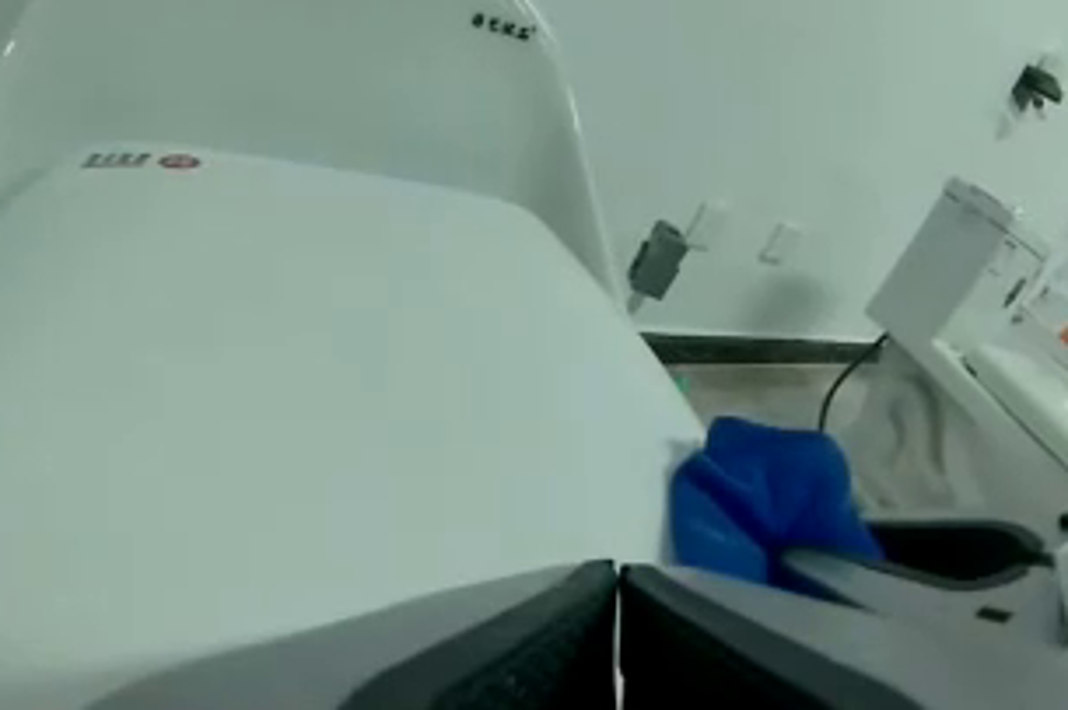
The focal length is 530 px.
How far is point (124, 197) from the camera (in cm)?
19.9
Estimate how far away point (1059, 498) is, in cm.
70.9
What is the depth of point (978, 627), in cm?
11.1
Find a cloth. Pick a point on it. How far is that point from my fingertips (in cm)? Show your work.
Where the fingertips would meet: at (645, 548), depth ~ 11.0 cm
Cloth: at (761, 508), depth ~ 19.5 cm
Ahead = object depth - fingertip depth = 19.5 - 11.0 = 8.5 cm
Right of the fingertips ~ 5.2 cm
Down from the fingertips ~ 2.6 cm
Straight-line distance = sqrt(ahead**2 + right**2 + down**2) = sqrt(8.5**2 + 5.2**2 + 2.6**2) = 10.3 cm
